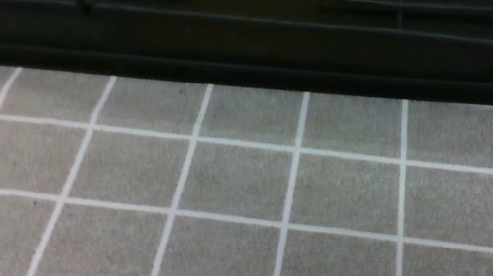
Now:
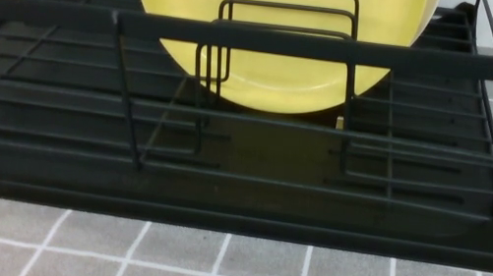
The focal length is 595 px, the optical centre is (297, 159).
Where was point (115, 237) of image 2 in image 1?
[76, 98]
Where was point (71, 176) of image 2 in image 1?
[12, 26]
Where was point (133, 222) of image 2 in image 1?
[95, 78]
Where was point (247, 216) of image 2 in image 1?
[228, 63]
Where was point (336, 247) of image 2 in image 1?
[337, 92]
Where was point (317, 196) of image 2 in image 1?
[311, 32]
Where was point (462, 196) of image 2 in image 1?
[491, 17]
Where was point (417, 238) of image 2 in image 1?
[434, 74]
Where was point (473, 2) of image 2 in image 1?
out of view
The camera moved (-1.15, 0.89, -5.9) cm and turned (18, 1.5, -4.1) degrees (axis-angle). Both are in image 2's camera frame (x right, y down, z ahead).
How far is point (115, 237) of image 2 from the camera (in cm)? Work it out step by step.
Match in image 1: (76, 98)
Lens distortion: small
Without the rotation = (76, 98) rotated by (-18, -1.5, 4.1) degrees = (53, 270)
Disparity in x = 53 - 115 = -62 px
Pixels from centre = 53 - 297 = -244 px
Depth = (focal length × move right - pixels from centre × move ahead) / disparity = (595 × (-1.15) - (-244) × (-5.9)) / (-62) = (-684.25 - 1439.6) / (-62) = -2123.85 / (-62) = 34.3 cm
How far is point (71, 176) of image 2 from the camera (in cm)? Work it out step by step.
Match in image 1: (12, 26)
Lens distortion: small
Without the rotation = (12, 26) rotated by (-18, -1.5, 4.1) degrees = (3, 194)
Disparity in x = 3 - 71 = -68 px
Pixels from centre = 3 - 297 = -294 px
Depth = (focal length × move right - pixels from centre × move ahead) / disparity = (595 × (-1.15) - (-294) × (-5.9)) / (-68) = (-684.25 - 1734.6) / (-68) = -2418.85 / (-68) = 35.6 cm
